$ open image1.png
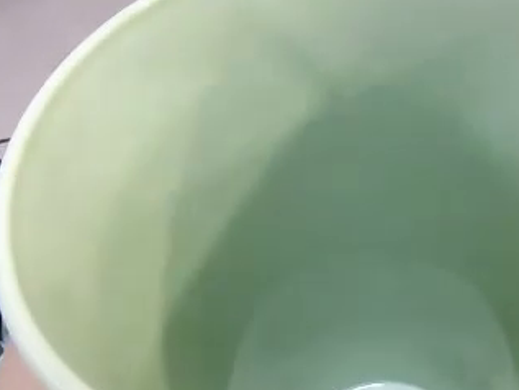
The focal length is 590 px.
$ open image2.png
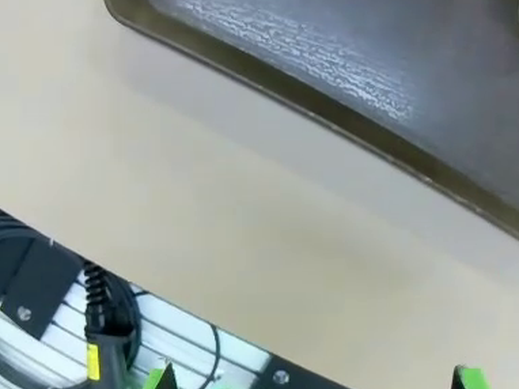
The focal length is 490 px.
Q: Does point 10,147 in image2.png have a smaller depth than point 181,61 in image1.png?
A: No.
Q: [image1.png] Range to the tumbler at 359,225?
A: 14.1 cm.
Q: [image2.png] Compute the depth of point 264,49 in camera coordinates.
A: 30.6 cm.
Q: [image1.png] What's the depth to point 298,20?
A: 11.5 cm.
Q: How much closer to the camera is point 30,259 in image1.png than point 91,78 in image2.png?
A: 23.6 cm.
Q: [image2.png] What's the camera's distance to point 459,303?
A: 33.6 cm.
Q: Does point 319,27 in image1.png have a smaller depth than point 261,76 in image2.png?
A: Yes.
